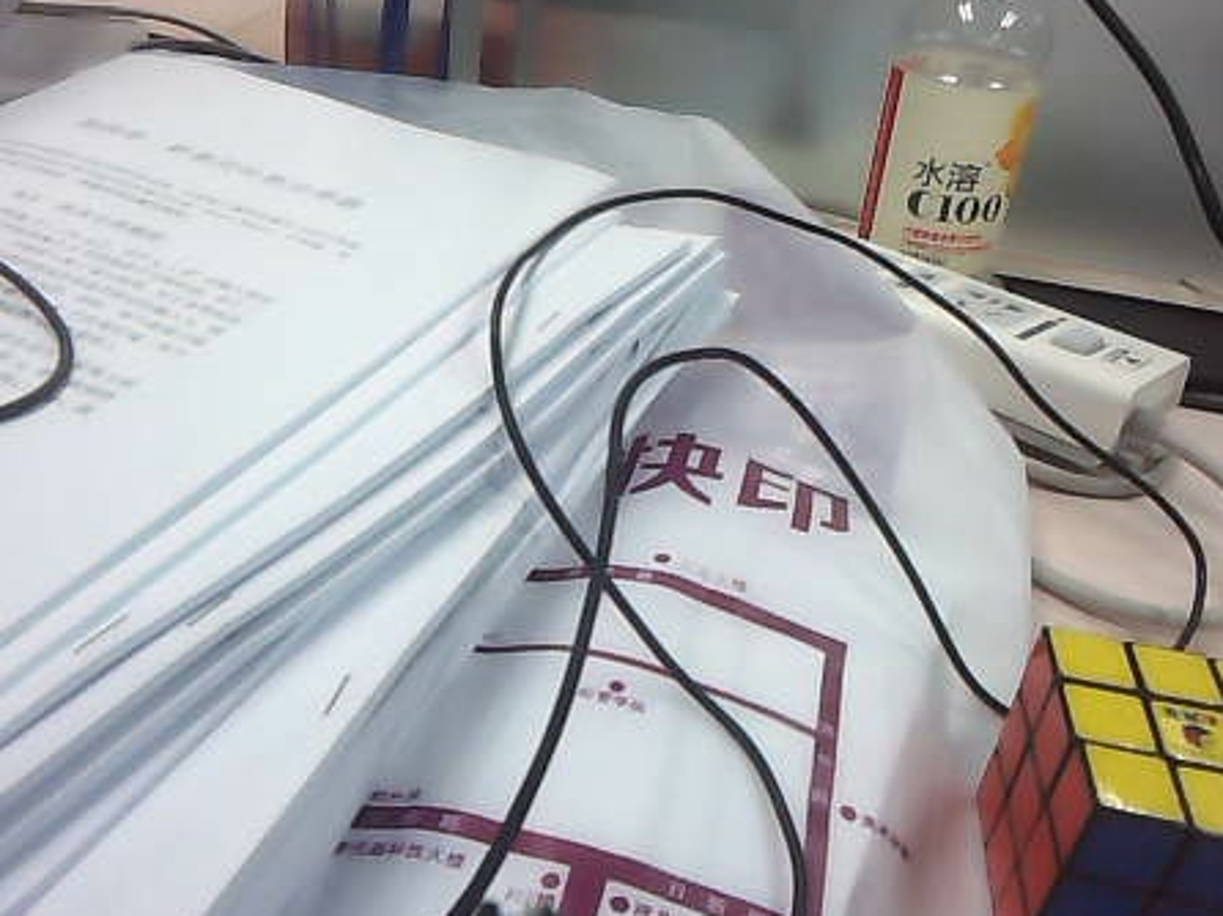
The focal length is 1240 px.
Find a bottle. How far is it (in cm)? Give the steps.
Position in the image: (963, 83)
Endpoints: (915, 28), (1042, 60)
Span in the image = sqrt((1042 - 915)**2 + (60 - 28)**2) = 131 px
Actual span ~ 5.4 cm
Depth = focal length * actual span / span in the image = 1240 * 5.4 / 131 = 51.1 cm
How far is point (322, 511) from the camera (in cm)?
25.2
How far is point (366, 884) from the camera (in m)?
0.24
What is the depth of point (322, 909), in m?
0.23
